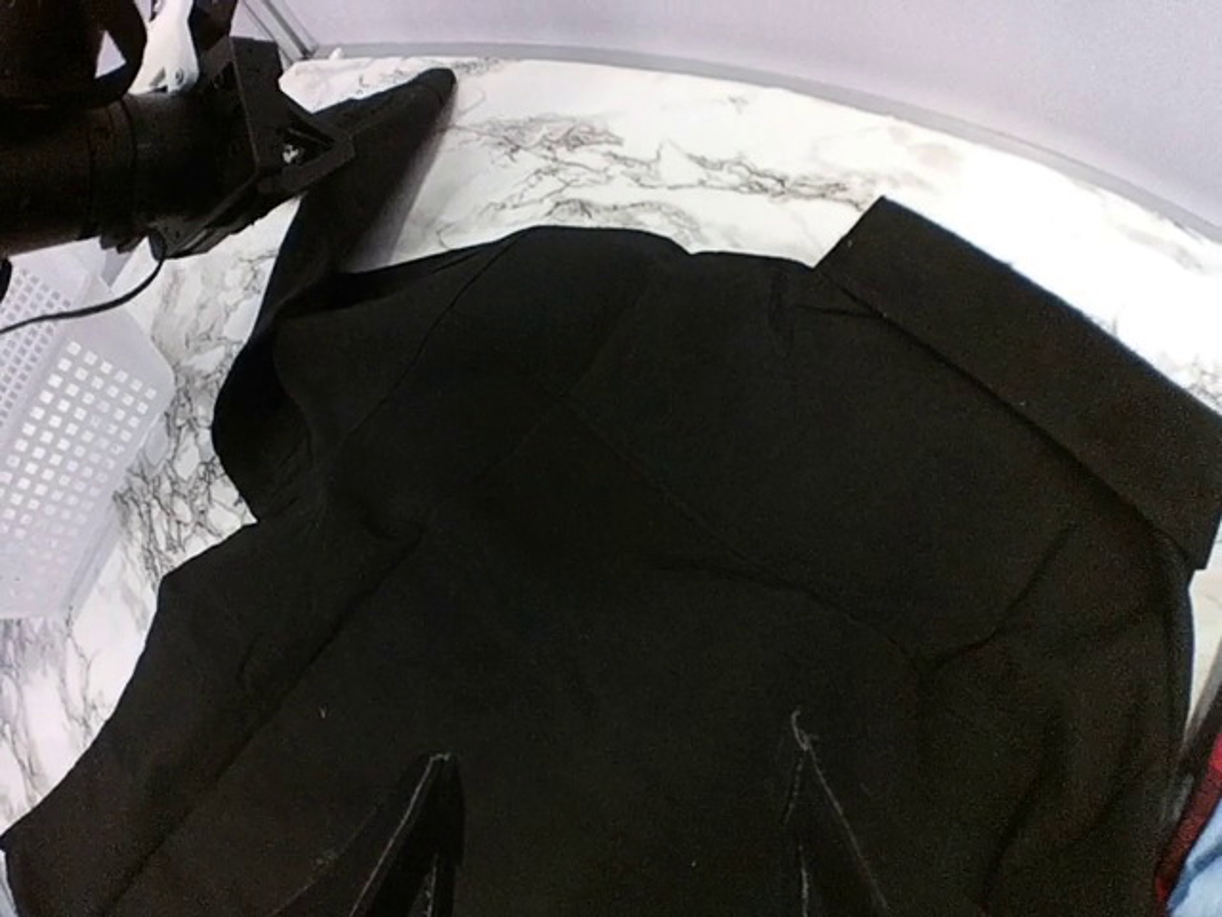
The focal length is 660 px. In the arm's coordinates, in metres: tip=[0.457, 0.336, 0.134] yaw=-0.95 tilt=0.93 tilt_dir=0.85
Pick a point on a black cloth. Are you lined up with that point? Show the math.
Black cloth: at (770, 574)
Going straight down, the gripper lands at: (705, 762)
Offset right in the image ≈ 0.025 m
Offset up in the image ≈ 0.059 m
Image right, in the arm's axes = (cos(yaw), sin(yaw)) = (cos(-0.95), sin(-0.95)) = (0.582, -0.813)
Image up, in the arm's axes = (-sin(yaw), cos(yaw)) = (0.813, 0.582)
Move = offset right · image right + offset up · image up = 0.025 · (0.582, -0.813) + 0.059 · (0.813, 0.582) = (0.063, 0.014) m
Goal = tip + move = (0.457, 0.336) + (0.063, 0.014) = (0.520, 0.350) m
Distance to move = √(0.063² + 0.014²) = 0.065 m
Lined up (within 0.02 m)? 0.065 ≥ 0.02, so no
